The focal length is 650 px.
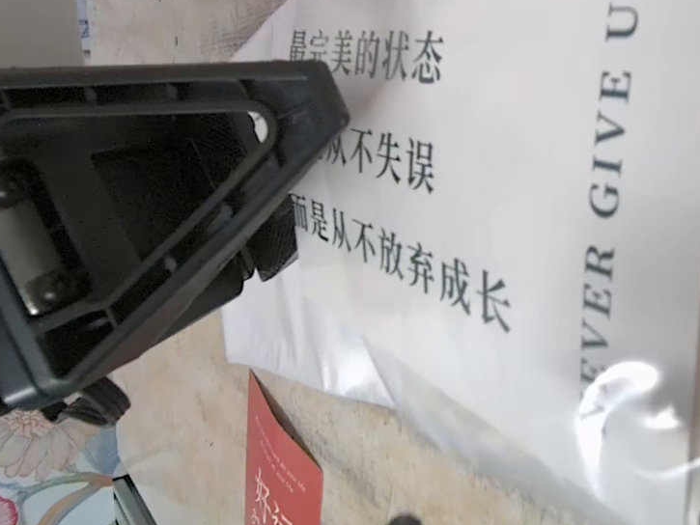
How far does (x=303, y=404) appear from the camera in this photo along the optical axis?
326mm

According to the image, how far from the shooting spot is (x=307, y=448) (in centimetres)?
32.9

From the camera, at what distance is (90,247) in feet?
0.513

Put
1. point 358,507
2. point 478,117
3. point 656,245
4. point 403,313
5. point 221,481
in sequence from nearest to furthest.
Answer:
1. point 656,245
2. point 478,117
3. point 403,313
4. point 358,507
5. point 221,481

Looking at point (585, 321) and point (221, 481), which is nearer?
point (585, 321)

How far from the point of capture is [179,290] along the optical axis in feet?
0.503

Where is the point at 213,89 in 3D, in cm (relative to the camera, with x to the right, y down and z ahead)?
(-2.5, -3.2, 14.0)

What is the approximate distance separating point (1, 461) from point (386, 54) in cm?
78.3

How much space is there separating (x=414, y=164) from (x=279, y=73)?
3.6cm

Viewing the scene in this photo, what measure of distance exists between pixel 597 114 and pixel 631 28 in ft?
0.047

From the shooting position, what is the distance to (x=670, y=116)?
8.8 cm

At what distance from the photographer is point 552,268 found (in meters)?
0.113

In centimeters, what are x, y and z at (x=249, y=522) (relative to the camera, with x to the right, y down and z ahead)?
(-4.9, 13.4, 41.6)

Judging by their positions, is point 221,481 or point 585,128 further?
point 221,481

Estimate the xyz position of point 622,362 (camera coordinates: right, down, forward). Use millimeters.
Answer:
(46, 16, 105)

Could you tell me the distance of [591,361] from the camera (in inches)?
4.34

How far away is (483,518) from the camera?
206mm

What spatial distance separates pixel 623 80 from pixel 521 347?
53 millimetres

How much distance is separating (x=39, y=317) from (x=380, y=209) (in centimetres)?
6.9

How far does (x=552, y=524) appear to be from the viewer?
0.176 m

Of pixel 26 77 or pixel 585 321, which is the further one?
pixel 26 77

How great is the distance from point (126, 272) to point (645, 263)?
0.110 metres

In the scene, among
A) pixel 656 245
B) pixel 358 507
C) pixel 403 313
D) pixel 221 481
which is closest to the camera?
pixel 656 245
